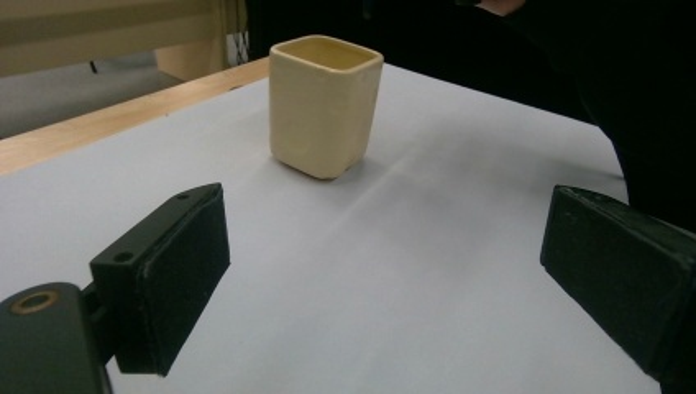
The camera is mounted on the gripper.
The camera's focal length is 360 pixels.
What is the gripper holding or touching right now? The gripper isn't holding or touching anything.
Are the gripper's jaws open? Yes, they are open.
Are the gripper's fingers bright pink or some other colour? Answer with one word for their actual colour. Black.
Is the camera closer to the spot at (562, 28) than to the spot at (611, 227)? No
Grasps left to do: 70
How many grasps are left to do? There are 70 grasps left to do.
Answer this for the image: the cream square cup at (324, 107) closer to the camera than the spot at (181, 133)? Yes
